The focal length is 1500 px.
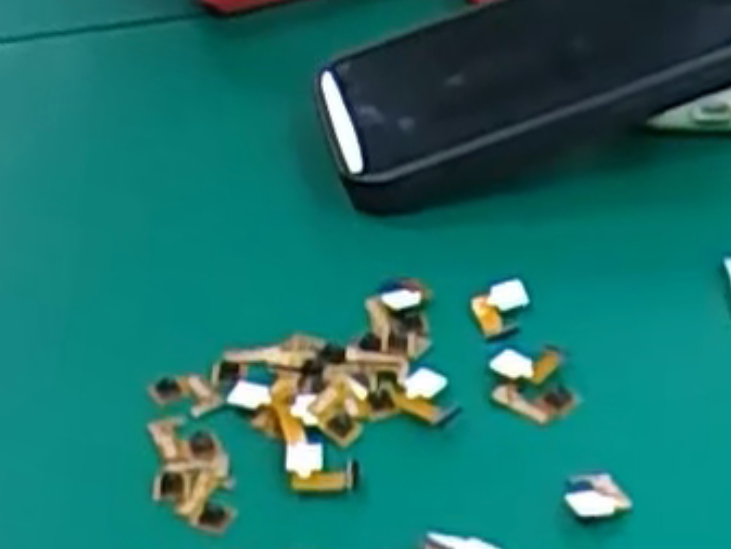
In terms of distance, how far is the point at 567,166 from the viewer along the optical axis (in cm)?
45.6

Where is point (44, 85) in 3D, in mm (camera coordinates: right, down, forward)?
(-122, -71, 561)

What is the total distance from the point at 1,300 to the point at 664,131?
0.212 m

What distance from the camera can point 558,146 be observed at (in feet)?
1.482

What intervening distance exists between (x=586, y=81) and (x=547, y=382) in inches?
4.18

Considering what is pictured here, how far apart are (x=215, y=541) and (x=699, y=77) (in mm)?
205

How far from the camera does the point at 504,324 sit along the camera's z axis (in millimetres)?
408

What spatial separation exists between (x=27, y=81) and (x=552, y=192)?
218 millimetres

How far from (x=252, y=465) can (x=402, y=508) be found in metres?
0.040

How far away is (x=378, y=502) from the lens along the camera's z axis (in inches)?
13.96

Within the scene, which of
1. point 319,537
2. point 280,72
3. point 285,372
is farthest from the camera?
point 280,72

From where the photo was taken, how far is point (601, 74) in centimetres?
44.6

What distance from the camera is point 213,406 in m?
0.382

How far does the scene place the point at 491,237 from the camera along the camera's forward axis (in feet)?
1.438

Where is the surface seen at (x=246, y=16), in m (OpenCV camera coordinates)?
(-0.044, -0.096, 0.553)

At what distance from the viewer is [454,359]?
0.398 m

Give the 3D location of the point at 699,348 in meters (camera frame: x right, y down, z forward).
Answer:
(0.087, 0.019, 0.403)

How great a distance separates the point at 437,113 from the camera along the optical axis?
459 millimetres

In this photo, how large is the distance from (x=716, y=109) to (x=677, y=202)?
1.40 inches

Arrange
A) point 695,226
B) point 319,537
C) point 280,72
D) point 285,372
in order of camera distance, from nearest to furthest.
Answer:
point 319,537
point 285,372
point 695,226
point 280,72

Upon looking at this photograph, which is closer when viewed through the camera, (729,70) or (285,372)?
(285,372)

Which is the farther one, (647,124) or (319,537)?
(647,124)
